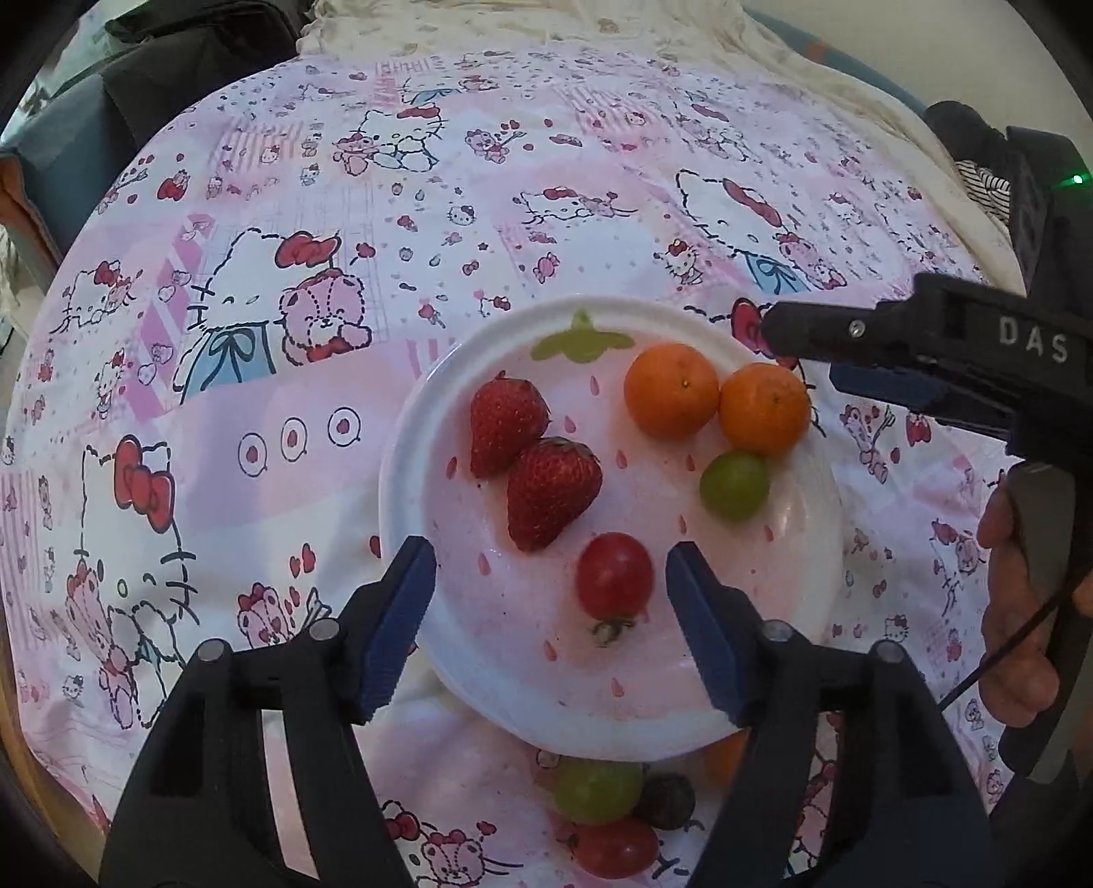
**Where is the red cherry tomato at pixel (613,576) vertically in the frame compared to the white plate at pixel (438,438), up or down?
A: up B: down**
B

**Imagine someone sliding the red cherry tomato at pixel (613,576) over to the white plate at pixel (438,438). Right or left, in the image?
A: right B: left**
B

**With the green grape at pixel (735,483) as the goal, is the required motion of the white plate at pixel (438,438) to the left or to the right in the image?
A: right B: left**
A

